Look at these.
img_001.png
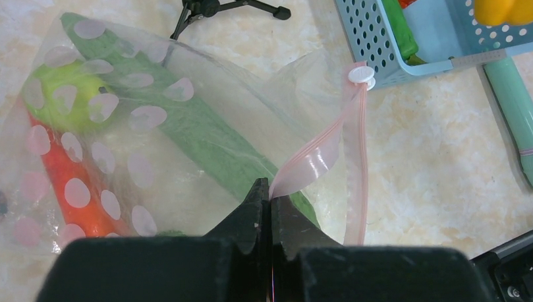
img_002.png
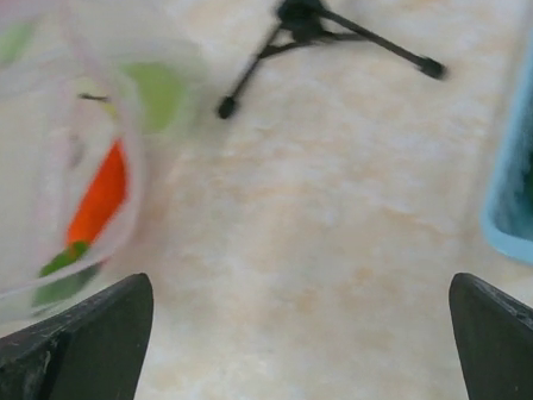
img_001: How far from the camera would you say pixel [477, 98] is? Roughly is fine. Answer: 16in
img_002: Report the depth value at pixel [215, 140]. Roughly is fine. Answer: 19in
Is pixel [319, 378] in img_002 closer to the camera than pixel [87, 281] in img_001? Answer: no
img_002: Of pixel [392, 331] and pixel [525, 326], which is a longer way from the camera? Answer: pixel [392, 331]
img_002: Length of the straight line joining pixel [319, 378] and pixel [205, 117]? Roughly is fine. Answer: 10in
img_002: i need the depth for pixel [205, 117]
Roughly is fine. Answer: 19in
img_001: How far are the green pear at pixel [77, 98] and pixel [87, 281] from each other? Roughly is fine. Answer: 11in
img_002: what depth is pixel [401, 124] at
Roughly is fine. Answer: 16in
